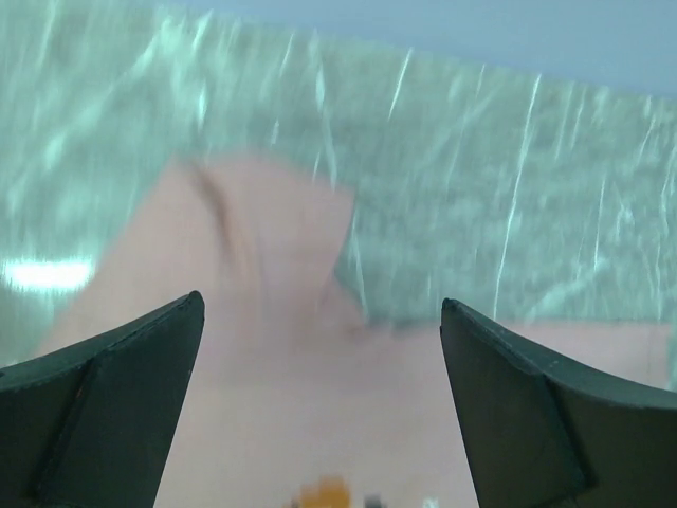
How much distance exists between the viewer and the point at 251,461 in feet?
1.048

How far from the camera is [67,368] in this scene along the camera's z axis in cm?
8.1

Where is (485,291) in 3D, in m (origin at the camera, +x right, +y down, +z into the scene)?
(0.141, 0.033, 0.394)

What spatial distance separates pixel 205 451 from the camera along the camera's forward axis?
310 millimetres

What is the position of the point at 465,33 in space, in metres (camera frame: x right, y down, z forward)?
(0.113, -0.195, 0.358)

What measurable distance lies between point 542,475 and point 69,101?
34.9cm

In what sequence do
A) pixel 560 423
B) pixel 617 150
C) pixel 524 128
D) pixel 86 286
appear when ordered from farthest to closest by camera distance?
pixel 617 150 > pixel 524 128 > pixel 86 286 > pixel 560 423

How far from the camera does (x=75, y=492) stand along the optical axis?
3.14 inches

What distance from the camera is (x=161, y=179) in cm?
30.9

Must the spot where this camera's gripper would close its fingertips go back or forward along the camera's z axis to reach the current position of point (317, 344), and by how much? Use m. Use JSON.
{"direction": "forward", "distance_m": 0.191}

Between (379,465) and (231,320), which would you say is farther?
(379,465)

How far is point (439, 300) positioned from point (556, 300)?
0.139 meters

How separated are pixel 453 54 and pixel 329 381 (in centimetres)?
32.1

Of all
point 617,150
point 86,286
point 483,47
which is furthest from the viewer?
point 617,150

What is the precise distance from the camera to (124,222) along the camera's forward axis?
0.982ft

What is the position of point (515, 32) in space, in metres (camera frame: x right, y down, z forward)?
(0.155, -0.195, 0.356)

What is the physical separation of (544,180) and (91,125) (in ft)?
1.347

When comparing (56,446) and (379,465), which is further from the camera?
(379,465)

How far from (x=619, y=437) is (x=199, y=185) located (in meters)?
0.309

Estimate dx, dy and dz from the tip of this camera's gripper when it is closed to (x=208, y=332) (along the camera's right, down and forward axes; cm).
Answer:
(-9.1, 4.0, 16.5)

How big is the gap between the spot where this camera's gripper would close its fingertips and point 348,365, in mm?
212

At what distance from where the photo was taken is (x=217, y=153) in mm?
322

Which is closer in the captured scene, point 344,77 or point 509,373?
point 509,373

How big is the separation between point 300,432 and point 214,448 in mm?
67

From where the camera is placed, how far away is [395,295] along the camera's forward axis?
0.364 meters

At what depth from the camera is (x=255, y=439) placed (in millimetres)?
321

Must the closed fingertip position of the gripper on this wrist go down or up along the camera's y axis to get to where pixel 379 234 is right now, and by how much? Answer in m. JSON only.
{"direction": "up", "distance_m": 0.037}
